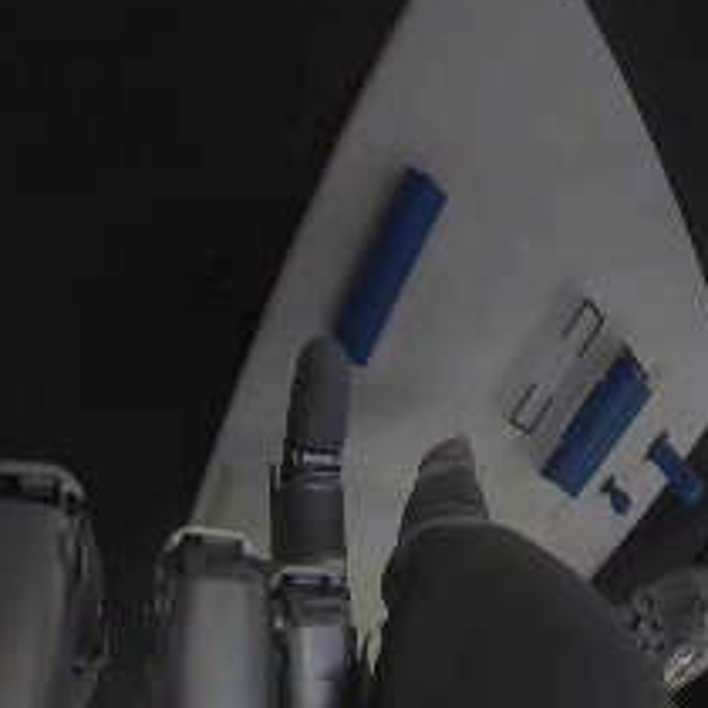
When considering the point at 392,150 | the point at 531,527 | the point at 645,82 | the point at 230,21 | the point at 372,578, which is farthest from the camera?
the point at 531,527

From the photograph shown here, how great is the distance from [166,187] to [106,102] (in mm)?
25

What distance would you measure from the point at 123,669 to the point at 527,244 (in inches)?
9.59

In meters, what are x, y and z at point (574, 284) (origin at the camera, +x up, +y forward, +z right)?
(0.029, 0.194, 0.098)

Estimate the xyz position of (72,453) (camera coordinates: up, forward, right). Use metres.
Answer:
(-0.022, 0.138, -0.097)

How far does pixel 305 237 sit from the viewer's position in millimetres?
140

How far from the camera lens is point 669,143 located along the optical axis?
0.614 ft

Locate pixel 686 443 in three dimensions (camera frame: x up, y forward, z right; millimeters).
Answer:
(-43, 327, 284)

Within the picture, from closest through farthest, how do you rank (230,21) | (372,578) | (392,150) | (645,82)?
(230,21), (392,150), (645,82), (372,578)

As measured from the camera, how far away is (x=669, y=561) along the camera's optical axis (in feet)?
1.607

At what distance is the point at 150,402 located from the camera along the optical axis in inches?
5.68

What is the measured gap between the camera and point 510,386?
0.662 feet

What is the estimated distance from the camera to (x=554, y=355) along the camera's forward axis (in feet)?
0.638

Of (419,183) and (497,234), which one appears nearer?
(419,183)

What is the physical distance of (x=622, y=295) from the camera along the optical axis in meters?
0.211

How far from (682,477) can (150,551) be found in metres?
0.323

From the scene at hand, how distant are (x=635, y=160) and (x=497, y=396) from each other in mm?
109

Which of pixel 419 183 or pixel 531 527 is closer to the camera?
pixel 419 183

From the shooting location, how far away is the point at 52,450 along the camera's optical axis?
5.29 inches

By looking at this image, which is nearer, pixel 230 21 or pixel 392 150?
pixel 230 21

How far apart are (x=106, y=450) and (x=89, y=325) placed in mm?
38

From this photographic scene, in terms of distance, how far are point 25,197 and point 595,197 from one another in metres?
0.202

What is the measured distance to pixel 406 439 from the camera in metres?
0.191
